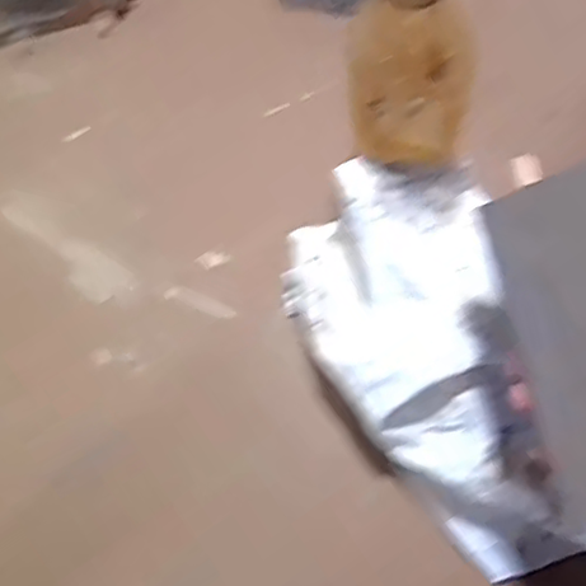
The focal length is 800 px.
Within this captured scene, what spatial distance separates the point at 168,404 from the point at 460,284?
236mm

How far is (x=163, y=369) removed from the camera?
56.5 centimetres

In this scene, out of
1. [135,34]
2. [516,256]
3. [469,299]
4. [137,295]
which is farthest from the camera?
[135,34]

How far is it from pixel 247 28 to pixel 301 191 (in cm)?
12.6

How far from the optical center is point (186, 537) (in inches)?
21.38

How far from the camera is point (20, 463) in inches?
20.65

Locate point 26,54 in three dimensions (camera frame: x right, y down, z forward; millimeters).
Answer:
(-198, -177, 605)

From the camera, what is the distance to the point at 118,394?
550 mm

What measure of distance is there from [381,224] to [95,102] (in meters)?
0.258

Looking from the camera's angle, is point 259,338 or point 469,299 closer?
point 469,299

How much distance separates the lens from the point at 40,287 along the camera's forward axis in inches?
22.35

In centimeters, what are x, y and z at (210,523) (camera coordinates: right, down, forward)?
(-5.8, 16.2, 55.3)

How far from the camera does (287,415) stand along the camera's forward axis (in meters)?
0.587

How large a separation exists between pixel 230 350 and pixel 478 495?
8.62 inches

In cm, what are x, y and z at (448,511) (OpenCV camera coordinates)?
(9.1, 12.9, 46.1)

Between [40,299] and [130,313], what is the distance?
70 mm

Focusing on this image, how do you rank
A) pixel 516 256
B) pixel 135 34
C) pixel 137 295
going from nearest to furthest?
pixel 516 256 → pixel 137 295 → pixel 135 34

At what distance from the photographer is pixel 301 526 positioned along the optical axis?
1.871ft

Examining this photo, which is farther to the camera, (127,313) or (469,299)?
(127,313)

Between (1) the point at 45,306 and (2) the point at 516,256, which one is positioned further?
(1) the point at 45,306

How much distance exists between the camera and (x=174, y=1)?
61.0cm

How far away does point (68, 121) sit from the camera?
588mm
